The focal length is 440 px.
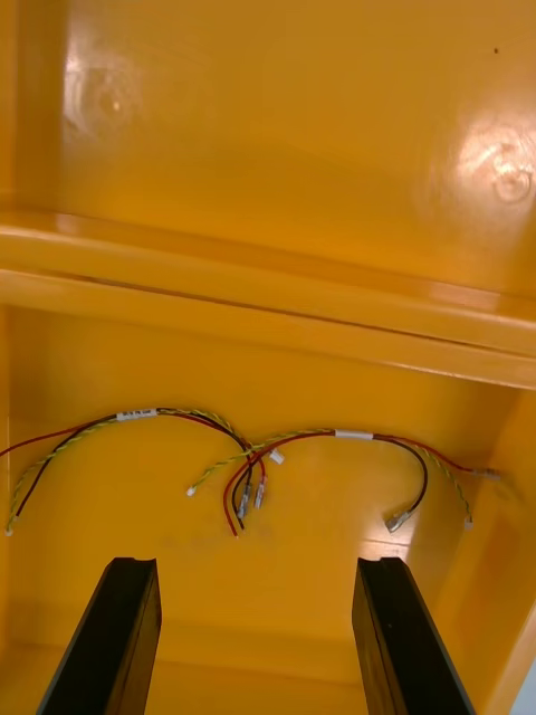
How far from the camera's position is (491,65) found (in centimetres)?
21.1

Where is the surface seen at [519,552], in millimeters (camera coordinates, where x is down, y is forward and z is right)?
(111, 248, 149)

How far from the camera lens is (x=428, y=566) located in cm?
30.2

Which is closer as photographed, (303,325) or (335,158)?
(303,325)

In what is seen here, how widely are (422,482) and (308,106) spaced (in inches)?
9.00

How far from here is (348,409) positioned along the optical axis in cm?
26.5

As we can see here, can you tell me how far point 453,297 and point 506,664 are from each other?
0.210 meters

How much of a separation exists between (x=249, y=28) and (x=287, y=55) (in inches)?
0.83

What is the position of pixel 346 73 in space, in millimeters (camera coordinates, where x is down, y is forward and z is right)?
(-138, 211, 43)

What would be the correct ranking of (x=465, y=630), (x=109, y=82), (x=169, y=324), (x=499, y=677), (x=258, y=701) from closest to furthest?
(x=169, y=324) → (x=109, y=82) → (x=499, y=677) → (x=465, y=630) → (x=258, y=701)

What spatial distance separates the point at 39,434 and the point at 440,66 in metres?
0.295

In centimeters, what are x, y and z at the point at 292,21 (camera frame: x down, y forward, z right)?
(-15.7, 20.5, 1.6)

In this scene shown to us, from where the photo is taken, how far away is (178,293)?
0.180 meters

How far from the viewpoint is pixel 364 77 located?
0.696ft

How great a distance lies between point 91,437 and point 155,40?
0.704ft

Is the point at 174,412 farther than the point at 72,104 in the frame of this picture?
Yes

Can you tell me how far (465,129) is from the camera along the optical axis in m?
0.220

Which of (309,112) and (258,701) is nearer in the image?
(309,112)

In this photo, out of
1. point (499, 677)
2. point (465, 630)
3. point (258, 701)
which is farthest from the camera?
point (258, 701)

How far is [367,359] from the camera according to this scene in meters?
0.189

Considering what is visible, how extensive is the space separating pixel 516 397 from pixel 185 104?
247 mm

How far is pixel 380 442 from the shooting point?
272mm

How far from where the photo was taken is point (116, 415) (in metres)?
0.262
